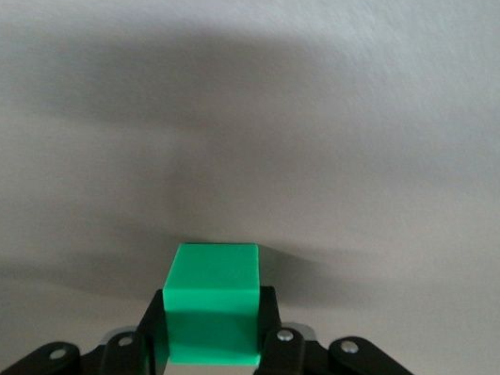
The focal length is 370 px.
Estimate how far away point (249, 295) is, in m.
0.131
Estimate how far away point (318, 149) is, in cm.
14.7
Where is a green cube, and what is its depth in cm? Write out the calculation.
Pixel: (213, 309)
Edge pixels: (210, 244), (210, 364)
Size in pixels = 364 - 244 = 120 px
True size: about 4.7 cm
Distance = focal length * true size / size in pixels = 370 * 4.7 / 120 = 14.5 cm
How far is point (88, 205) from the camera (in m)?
0.163
